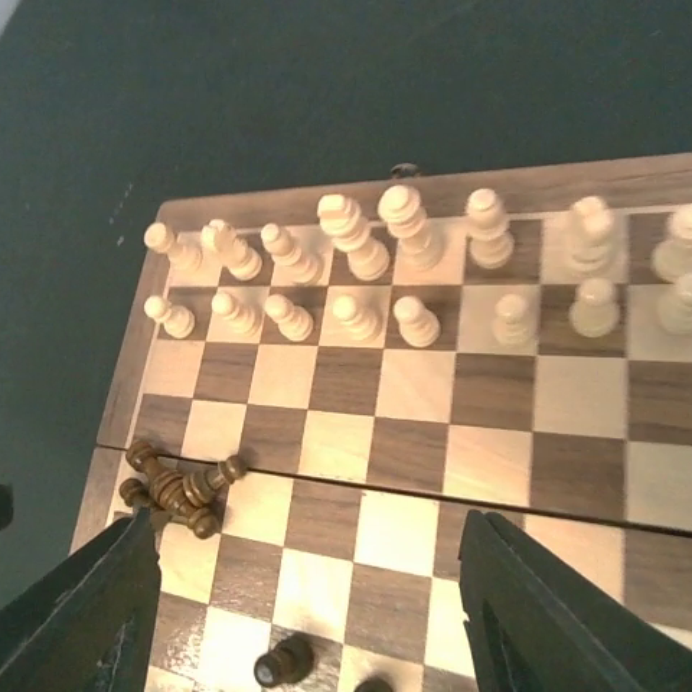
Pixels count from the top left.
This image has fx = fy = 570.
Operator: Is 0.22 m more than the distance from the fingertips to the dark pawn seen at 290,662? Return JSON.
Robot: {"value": true}
